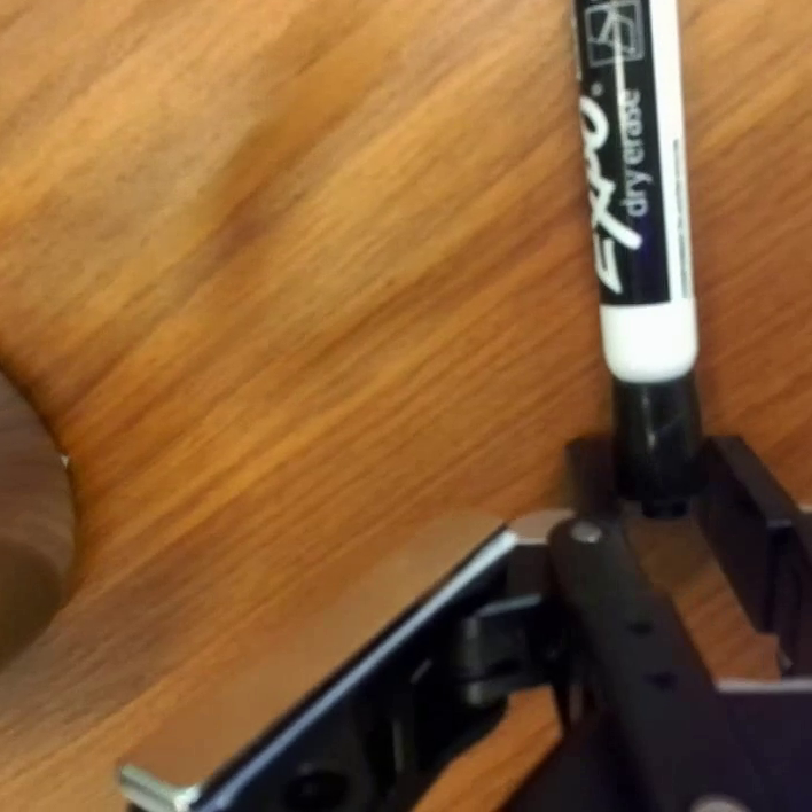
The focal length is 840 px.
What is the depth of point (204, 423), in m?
0.181
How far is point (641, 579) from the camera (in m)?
0.112
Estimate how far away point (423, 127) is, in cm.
16.2
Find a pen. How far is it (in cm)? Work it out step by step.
Pixel: (645, 440)
Edges: (593, 253), (690, 246)
Apparent size = sqrt((690 - 593)^2 + (253 - 246)^2) = 97 px
Actual size: about 1.8 cm
Distance = focal length * actual size / apparent size = 840 * 1.8 / 97 = 15.6 cm
